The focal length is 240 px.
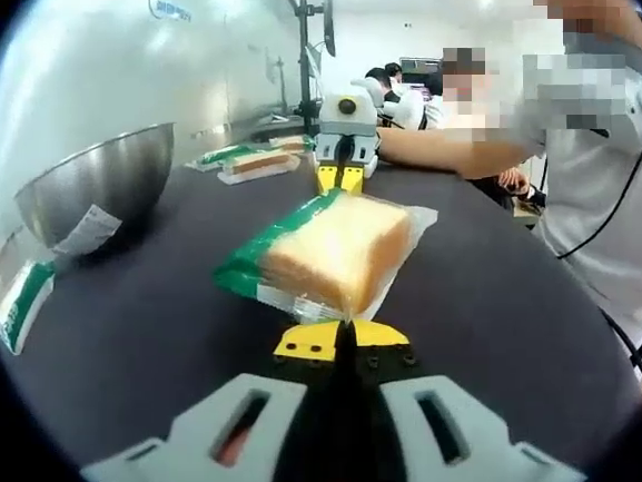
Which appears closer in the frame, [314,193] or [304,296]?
[304,296]

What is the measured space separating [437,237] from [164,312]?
0.24 metres

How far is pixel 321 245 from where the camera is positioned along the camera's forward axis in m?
0.14

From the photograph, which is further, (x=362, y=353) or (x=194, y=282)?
(x=194, y=282)

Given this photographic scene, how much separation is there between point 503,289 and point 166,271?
0.29 m

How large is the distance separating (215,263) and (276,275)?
0.10m

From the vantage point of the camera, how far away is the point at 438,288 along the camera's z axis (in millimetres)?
150

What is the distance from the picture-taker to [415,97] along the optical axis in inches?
45.49

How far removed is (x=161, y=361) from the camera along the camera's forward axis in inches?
4.28

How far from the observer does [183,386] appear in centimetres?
9.7

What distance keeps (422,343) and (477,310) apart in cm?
4.9

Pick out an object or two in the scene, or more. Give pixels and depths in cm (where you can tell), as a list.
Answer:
- steel bowl (101, 192)
- bread (335, 253): 13.9 cm

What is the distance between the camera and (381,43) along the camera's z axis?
2485mm

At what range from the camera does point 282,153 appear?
425 millimetres

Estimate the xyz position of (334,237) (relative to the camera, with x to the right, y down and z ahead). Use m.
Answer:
(0.009, -0.002, 0.151)

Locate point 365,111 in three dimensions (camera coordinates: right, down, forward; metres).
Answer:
(0.054, -0.161, 0.260)

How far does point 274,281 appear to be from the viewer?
0.13 metres

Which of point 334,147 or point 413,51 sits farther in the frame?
point 413,51
